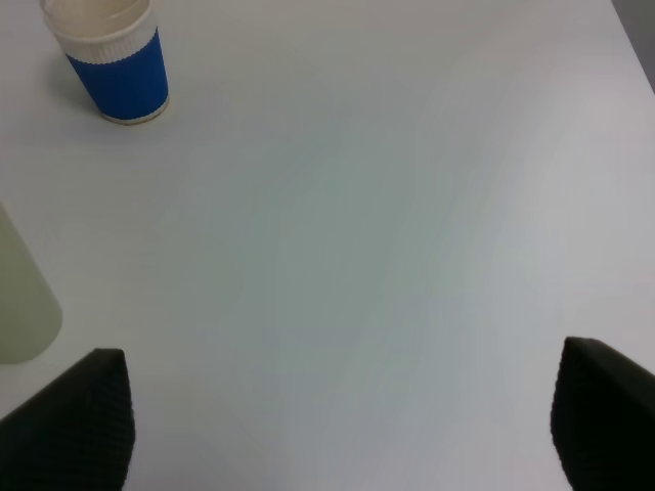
Report the horizontal and vertical correction that brings the gripper in line with the blue-sleeved cup at (107, 38). Measure in mm.
left by 147, then up by 46
Determine the axial distance between the fingertips and the blue-sleeved cup at (107, 38). Measure in mm. Digits only.
335
